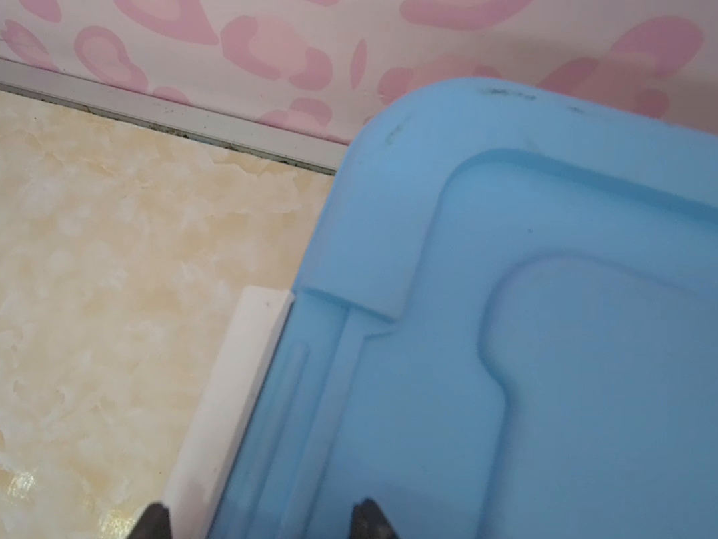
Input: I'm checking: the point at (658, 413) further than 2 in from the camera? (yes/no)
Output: yes
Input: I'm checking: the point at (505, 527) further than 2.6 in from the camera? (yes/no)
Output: yes
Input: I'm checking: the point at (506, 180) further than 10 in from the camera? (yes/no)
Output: no
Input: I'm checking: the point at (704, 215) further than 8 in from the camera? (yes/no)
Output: no
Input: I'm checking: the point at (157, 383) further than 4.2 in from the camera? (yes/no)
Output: yes
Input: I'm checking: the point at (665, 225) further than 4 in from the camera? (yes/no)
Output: yes
